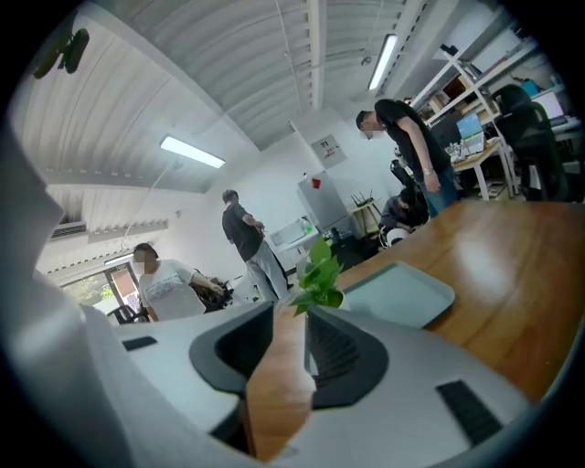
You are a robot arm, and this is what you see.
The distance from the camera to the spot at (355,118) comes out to 2.27 m.
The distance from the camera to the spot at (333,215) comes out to 2.14 m.
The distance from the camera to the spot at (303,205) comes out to 2.64 m.
